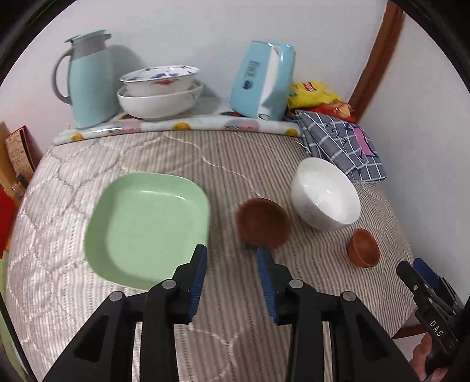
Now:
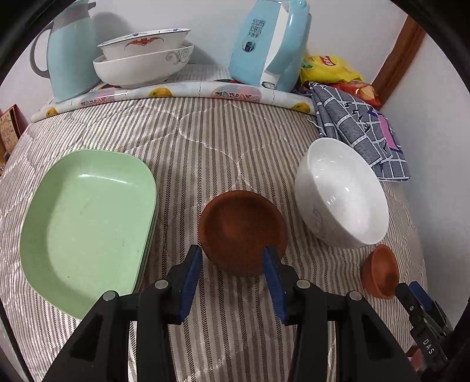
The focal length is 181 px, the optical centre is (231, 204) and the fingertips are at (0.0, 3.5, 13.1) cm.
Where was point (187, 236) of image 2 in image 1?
[224, 232]
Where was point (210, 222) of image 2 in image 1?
[239, 222]
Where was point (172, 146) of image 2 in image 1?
[201, 170]
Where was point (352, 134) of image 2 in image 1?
[331, 150]
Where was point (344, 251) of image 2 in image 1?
[331, 236]
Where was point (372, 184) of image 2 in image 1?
[347, 187]
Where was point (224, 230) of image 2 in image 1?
[248, 227]
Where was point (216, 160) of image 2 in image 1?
[235, 179]
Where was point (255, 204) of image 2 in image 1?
[268, 207]
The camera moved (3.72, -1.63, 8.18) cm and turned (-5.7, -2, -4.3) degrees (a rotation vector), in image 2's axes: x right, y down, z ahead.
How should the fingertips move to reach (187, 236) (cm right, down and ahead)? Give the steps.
In image 1: (224, 232)
Lens distortion: small
With the camera's turn undone = (224, 232) rotated by (5.7, 2, 4.3) degrees = (229, 213)
Shift in x = 229 − 187 = 42 px
Pixels from centre = 229 − 231 = -2 px
Depth = (focal length × move right − pixels from centre × move ahead) ÷ shift = (181 × 3.72 − (-2) × 8.18) ÷ 42 = (673.32 − (-16.36)) ÷ 42 = 689.68 ÷ 42 = 16.4 cm
Right of the camera ≈ -4.1 cm
Down from the camera ≈ 3.0 cm
Offset = (right, down, depth) − fingertips = (-4.1, 3.0, 16.4) − (0.0, 3.5, 13.1) = (-4.1, -0.5, 3.3) cm
Would the fingertips close on that exact spot? no
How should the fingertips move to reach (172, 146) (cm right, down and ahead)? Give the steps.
In image 1: (201, 170)
Lens distortion: too large to triangulate
Depth ≈ 20.1 cm
Right of the camera ≈ -7.2 cm
Down from the camera ≈ -7.0 cm
Offset = (right, down, depth) − fingertips = (-7.2, -7.0, 20.1) − (0.0, 3.5, 13.1) = (-7.2, -10.5, 7.0) cm
Would the fingertips close on that exact spot? no
